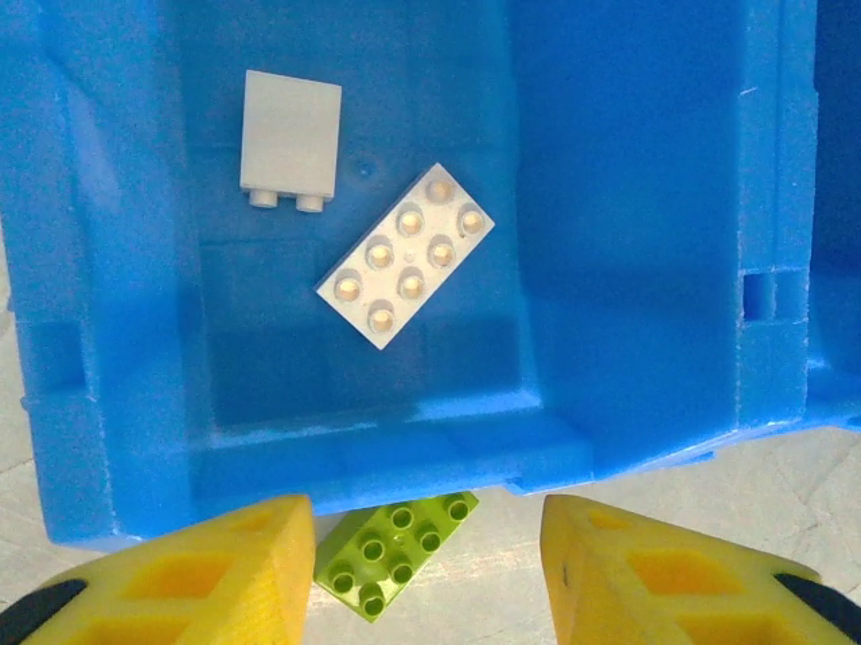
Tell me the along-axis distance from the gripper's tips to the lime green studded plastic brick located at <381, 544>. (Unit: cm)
7.4cm
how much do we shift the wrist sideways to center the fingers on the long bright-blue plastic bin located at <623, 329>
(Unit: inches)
right by 2.4in
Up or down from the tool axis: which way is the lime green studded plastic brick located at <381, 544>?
down
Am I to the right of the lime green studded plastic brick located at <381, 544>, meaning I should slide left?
yes
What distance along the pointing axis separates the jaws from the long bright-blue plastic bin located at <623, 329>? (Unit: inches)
3.0in
